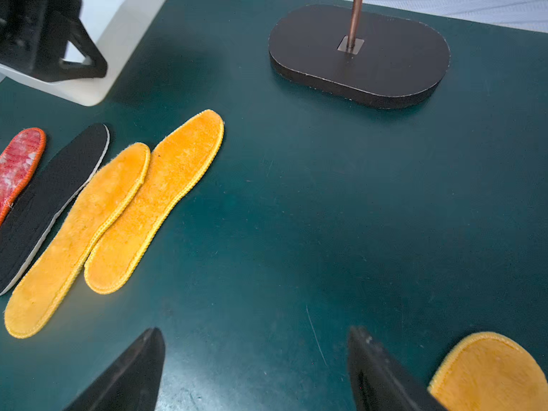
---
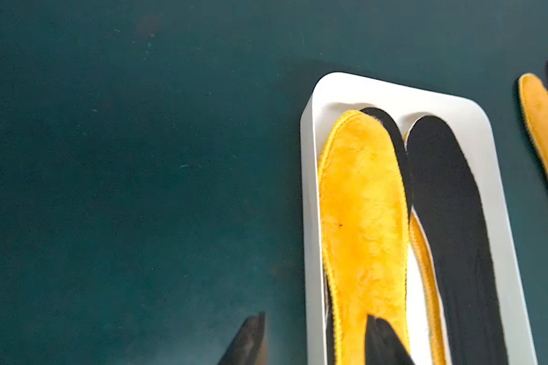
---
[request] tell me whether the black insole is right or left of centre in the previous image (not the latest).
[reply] left
